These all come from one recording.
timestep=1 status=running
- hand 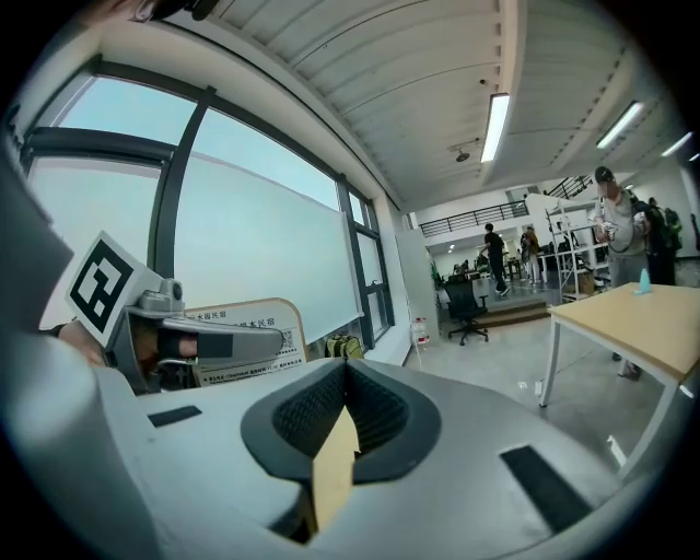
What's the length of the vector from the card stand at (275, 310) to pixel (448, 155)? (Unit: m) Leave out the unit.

3.165

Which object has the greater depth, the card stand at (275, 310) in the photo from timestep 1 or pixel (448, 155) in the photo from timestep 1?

pixel (448, 155) in the photo from timestep 1

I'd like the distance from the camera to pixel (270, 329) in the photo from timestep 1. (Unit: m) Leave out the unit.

0.144

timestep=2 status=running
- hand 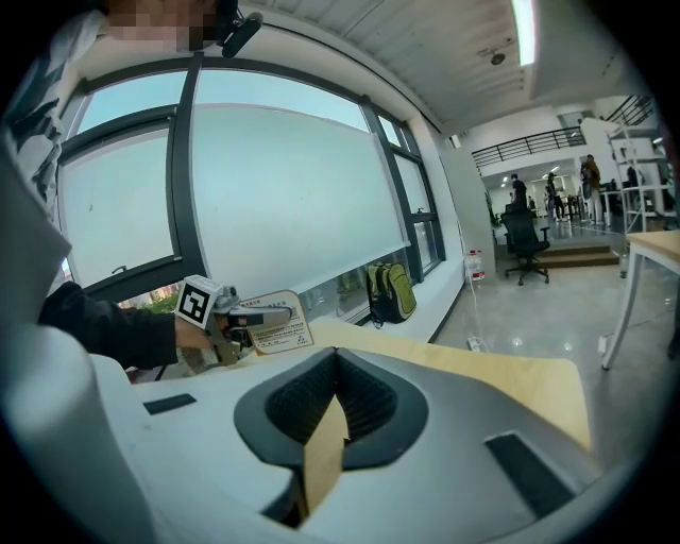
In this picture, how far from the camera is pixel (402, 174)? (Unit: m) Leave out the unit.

1.612

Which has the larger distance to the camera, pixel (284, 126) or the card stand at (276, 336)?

pixel (284, 126)

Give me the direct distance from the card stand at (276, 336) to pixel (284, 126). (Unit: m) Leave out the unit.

1.250

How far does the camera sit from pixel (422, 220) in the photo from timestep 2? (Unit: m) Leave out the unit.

1.784

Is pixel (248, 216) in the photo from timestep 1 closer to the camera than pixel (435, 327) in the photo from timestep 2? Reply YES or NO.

YES

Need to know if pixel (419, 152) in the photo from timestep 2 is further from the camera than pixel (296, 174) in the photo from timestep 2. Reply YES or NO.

YES

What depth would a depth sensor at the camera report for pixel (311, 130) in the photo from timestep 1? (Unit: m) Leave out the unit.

1.204

